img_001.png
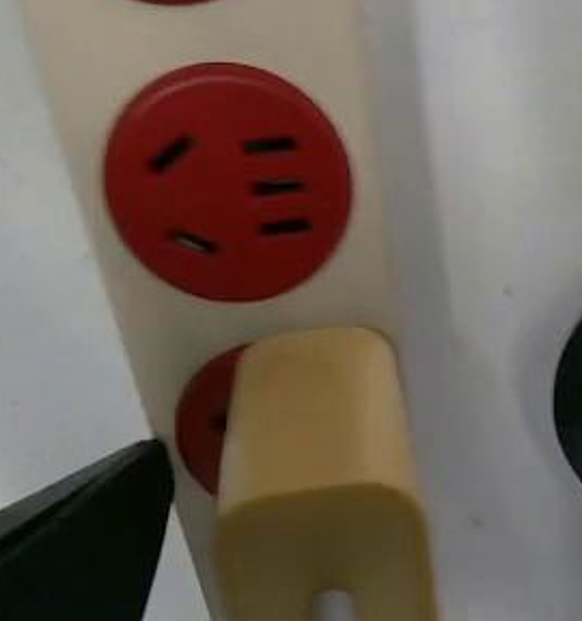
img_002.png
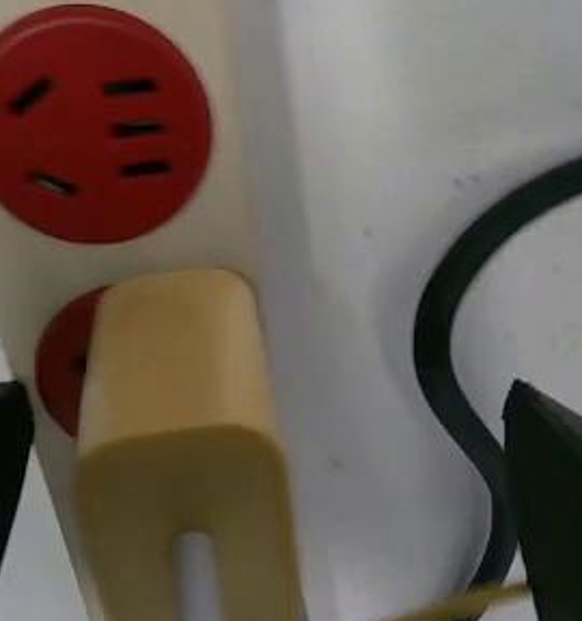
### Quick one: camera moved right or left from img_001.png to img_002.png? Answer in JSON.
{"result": "right"}

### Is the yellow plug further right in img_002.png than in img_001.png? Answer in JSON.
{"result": "no"}

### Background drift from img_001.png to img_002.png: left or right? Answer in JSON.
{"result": "left"}

